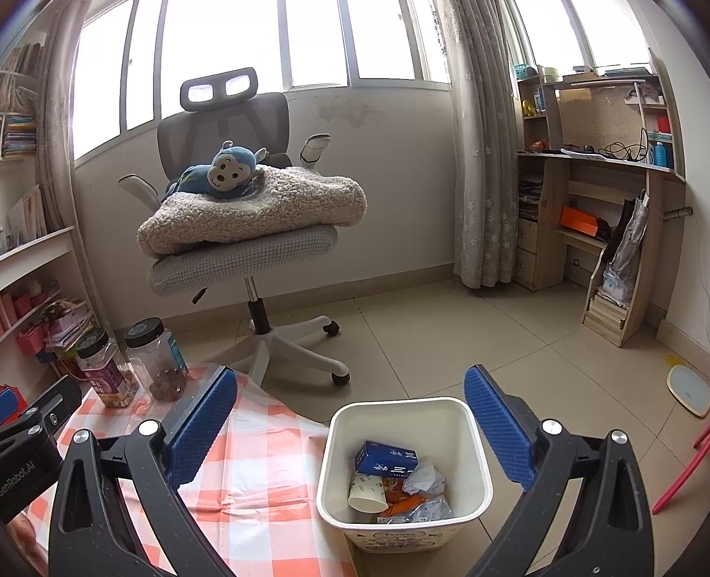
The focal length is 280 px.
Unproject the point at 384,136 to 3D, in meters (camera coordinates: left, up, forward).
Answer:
(-0.142, 0.740, 1.215)

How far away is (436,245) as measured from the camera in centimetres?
147.6

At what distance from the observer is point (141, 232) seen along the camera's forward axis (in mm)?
486

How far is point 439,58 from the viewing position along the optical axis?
1.12 m

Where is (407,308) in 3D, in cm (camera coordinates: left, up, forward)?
(-24.2, -9.3, 128.1)

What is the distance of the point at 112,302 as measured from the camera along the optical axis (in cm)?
111.9

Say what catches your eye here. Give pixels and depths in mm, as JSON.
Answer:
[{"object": "blue box", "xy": [387, 458], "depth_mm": 435}, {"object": "white trash bin", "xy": [478, 471], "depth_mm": 299}, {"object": "paper cup", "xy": [366, 494], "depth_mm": 401}]

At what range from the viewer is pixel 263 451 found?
360 millimetres

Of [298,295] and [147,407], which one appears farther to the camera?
[298,295]

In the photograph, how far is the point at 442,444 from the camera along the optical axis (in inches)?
17.24

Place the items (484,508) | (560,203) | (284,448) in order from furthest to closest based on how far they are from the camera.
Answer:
(560,203) > (284,448) > (484,508)

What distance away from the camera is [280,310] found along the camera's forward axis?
1393 mm

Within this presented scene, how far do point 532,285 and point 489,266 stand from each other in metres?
0.29

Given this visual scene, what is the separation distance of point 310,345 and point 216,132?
3.041ft

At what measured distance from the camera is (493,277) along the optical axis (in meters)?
1.27

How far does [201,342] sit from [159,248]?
81.8cm

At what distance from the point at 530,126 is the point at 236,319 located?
2030 mm

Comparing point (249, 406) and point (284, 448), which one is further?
point (249, 406)
